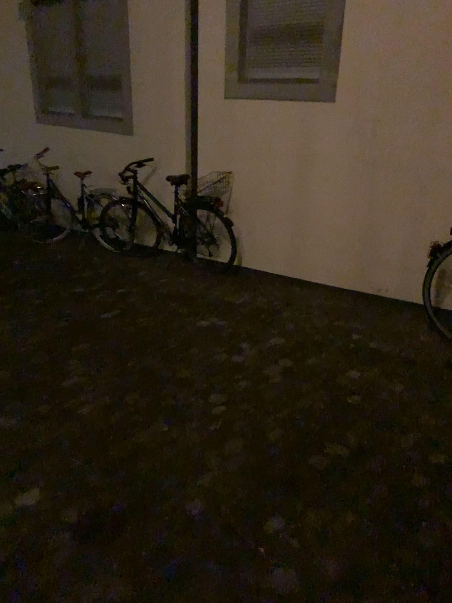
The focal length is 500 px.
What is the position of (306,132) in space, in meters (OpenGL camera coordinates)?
(0.63, 1.27, -3.89)

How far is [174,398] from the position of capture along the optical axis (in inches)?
104

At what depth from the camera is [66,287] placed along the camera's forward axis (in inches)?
176

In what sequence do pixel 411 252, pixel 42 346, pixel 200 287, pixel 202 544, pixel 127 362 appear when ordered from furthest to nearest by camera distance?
1. pixel 200 287
2. pixel 411 252
3. pixel 42 346
4. pixel 127 362
5. pixel 202 544

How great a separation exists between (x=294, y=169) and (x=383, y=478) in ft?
8.84

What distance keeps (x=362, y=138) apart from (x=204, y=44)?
5.88ft

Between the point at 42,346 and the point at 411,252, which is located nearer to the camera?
the point at 42,346

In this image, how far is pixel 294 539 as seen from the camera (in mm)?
1719

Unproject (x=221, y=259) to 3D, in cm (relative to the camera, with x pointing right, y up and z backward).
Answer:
(-3, 33, -462)

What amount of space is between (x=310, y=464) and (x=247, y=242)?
2787 mm

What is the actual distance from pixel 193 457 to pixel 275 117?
2.90 m

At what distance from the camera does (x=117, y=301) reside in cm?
409

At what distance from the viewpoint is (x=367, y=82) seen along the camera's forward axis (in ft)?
11.3

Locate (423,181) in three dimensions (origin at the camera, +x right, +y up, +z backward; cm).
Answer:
(134, 76, -336)

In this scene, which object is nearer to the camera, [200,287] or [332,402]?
[332,402]

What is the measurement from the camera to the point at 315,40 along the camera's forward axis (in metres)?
3.74

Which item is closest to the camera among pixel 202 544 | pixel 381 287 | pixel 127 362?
pixel 202 544

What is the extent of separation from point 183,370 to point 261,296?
1.34 meters

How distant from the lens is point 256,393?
2678 mm

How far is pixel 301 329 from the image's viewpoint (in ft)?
11.3

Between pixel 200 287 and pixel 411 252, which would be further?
pixel 200 287

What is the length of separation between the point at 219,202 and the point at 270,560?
3504mm

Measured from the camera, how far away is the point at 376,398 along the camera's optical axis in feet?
8.51
